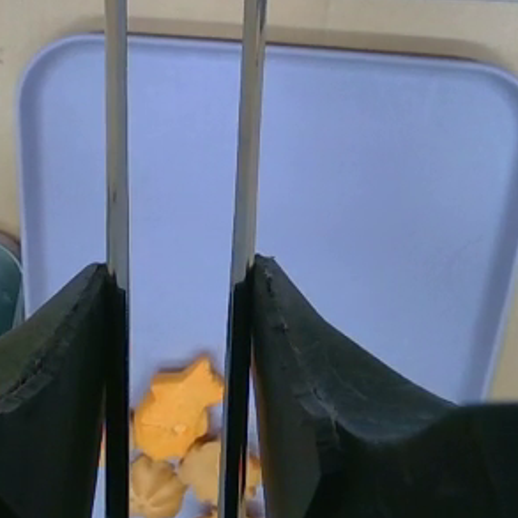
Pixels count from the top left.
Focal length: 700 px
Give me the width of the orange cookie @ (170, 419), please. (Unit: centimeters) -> 3.3 cm
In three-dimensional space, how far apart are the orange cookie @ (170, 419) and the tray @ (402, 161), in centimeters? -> 16.8 cm
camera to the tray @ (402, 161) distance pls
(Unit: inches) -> 11.8 in
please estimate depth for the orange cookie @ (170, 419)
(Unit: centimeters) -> 34.4 cm
